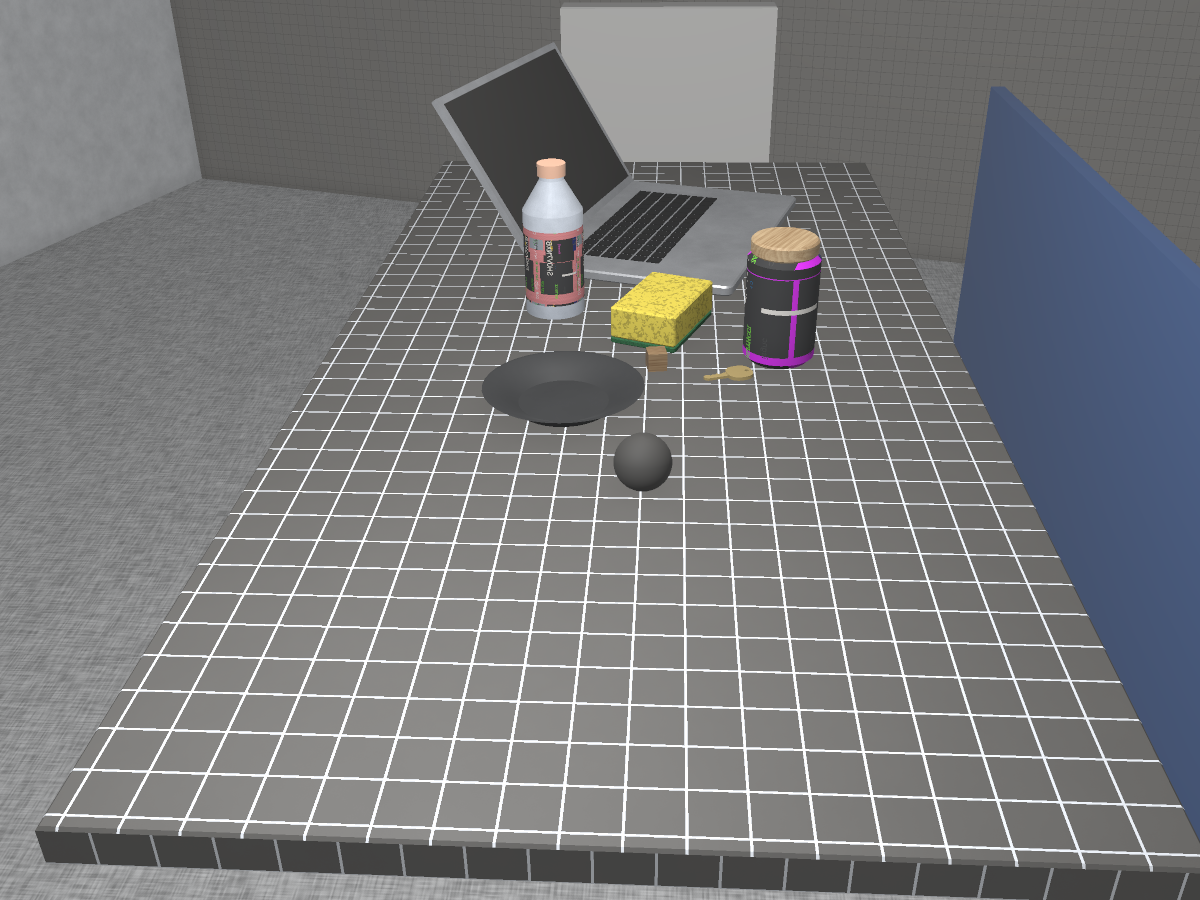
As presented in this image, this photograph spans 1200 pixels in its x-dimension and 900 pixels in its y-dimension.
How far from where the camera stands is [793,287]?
1123 millimetres

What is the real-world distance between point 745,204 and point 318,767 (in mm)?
1091

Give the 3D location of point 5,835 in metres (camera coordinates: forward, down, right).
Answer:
(1.603, 0.524, -0.808)

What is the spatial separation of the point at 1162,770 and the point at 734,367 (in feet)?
1.905

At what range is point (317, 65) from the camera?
3.908m

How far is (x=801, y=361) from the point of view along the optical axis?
3.828 ft

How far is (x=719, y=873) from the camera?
0.651 meters

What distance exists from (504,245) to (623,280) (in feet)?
0.665

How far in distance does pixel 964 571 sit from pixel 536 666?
0.327 m

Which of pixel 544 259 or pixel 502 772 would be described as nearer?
pixel 502 772

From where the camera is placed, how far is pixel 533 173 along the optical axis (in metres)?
1.467

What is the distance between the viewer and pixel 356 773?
0.698m

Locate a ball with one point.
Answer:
(642, 462)

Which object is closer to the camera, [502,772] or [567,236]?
[502,772]

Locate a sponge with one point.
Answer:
[661,311]

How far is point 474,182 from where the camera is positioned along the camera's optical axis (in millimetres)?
1734

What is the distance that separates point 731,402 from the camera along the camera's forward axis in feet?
3.641

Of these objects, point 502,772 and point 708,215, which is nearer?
point 502,772

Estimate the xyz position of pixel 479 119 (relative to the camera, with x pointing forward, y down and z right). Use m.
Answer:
(1.407, -0.394, -0.144)
